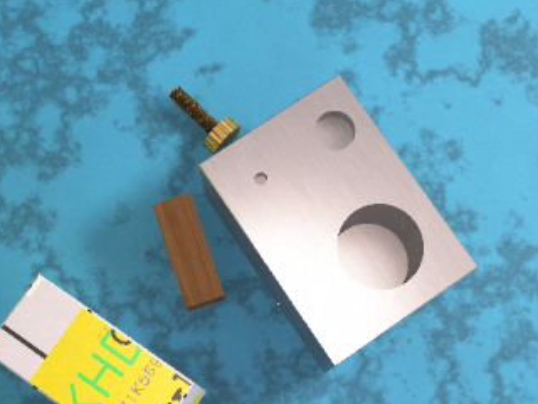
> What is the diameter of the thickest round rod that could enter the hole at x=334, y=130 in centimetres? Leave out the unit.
1.8
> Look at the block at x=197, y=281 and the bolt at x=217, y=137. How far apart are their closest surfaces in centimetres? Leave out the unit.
2.3
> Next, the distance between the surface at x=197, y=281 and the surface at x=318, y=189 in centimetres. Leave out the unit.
7.9
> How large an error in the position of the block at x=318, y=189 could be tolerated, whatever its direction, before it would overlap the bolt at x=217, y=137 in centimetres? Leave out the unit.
1.3
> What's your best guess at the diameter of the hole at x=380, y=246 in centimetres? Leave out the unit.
3.7
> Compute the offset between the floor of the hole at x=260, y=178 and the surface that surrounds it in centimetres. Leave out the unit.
0.6
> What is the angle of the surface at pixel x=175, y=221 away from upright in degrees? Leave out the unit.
90
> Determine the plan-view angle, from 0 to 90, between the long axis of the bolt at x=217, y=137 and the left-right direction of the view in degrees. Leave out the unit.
43
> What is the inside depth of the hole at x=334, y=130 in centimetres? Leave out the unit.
1.0
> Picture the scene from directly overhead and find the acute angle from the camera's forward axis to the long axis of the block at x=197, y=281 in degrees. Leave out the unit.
23
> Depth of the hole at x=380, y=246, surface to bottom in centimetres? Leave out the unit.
4.7
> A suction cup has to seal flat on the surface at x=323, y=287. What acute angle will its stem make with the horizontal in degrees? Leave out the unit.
90
